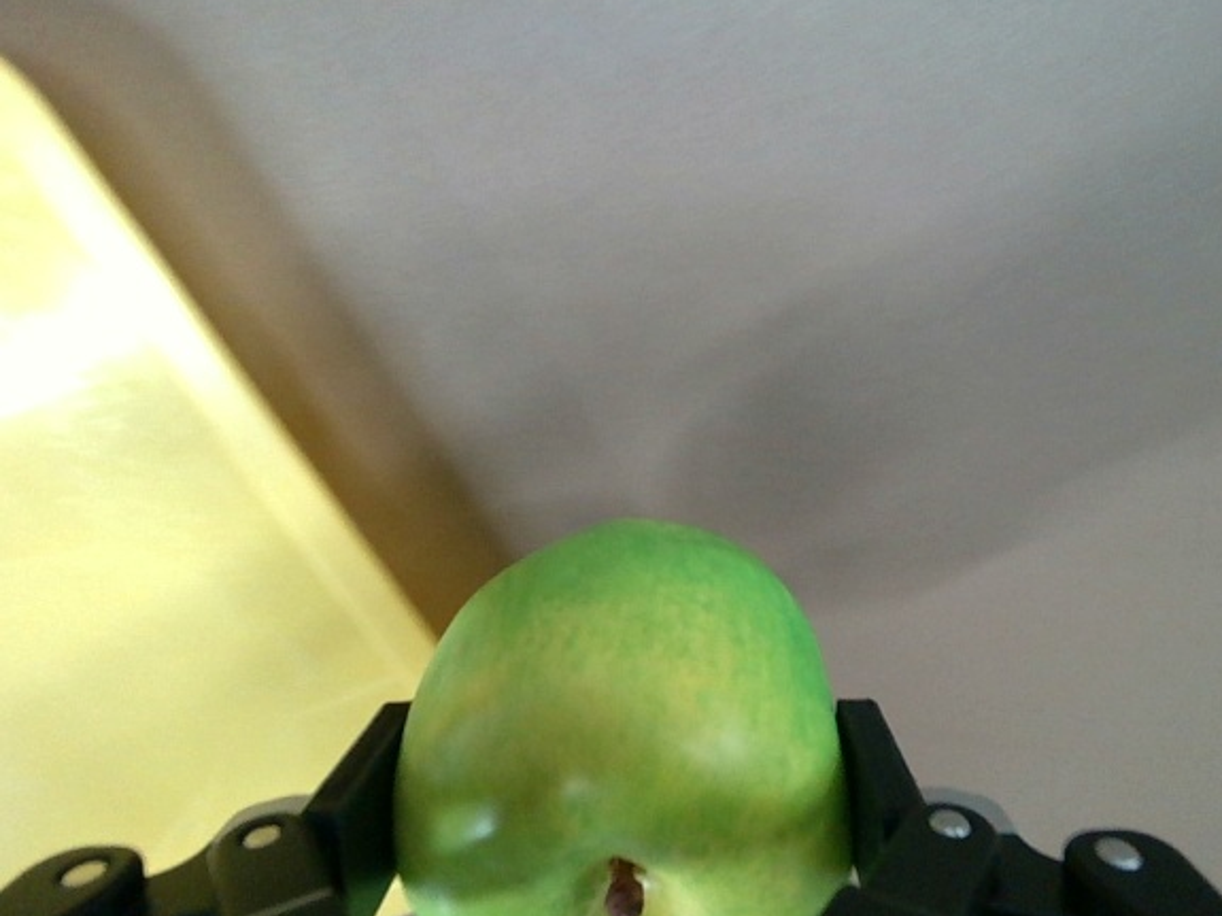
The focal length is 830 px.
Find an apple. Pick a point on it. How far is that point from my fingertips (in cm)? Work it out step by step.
Where the fingertips would meet: at (630, 725), depth ≈ 16.4 cm
Apple: at (621, 761), depth ≈ 11.6 cm
Forward = object depth - fingertip depth = 11.6 - 16.4 = -4.8 cm
Right of the fingertips ≈ 0.2 cm
Down from the fingertips ≈ -1.2 cm
Total distance = √(forward² + right² + down²) = √((-4.8)² + 0.2² + (-1.2)²) = 5.0 cm
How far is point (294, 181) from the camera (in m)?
0.20
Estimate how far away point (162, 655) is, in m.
0.24
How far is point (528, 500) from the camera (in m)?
0.23
